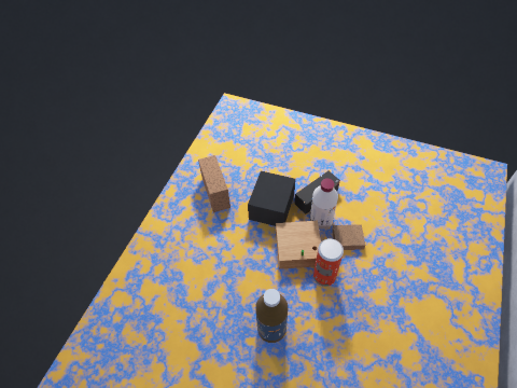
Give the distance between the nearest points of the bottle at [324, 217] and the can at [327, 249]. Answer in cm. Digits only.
10.2
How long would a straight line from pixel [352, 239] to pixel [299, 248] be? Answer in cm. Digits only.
13.5
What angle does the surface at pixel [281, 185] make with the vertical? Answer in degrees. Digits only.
90
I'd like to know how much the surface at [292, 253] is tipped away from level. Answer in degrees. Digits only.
1
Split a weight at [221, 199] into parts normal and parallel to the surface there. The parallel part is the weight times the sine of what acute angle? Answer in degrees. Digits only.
90
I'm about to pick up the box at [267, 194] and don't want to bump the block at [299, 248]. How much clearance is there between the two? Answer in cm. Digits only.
0.9
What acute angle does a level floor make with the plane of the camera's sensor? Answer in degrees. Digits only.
36
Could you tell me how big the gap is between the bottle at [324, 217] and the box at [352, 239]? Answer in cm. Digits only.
1.0
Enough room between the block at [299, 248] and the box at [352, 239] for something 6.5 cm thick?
no
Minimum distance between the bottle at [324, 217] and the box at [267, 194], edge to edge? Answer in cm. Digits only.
5.6
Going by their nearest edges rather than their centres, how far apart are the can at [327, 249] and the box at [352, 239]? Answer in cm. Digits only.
4.7
